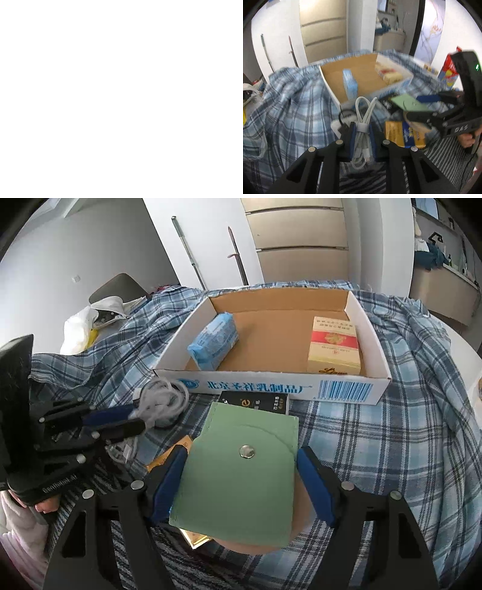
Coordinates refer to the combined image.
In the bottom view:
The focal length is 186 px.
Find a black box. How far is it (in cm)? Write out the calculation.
Position in the image: (256, 403)
Edge pixels: (220, 393), (287, 405)
Size in the image = √((287 - 220)² + (405 - 393)²) = 68 px
Real size ≈ 6.4 cm
Distance from the camera = focal length · real size / size in the image = 186 · 6.4 / 68 = 17.5 cm
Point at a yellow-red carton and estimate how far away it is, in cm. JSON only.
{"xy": [334, 345], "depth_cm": 17.4}
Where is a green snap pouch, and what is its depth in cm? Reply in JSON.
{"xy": [241, 469], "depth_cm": 10.6}
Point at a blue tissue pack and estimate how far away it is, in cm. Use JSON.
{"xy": [213, 341], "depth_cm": 20.6}
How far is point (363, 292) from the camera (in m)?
0.24
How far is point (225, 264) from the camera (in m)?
1.31
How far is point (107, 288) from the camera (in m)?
0.74
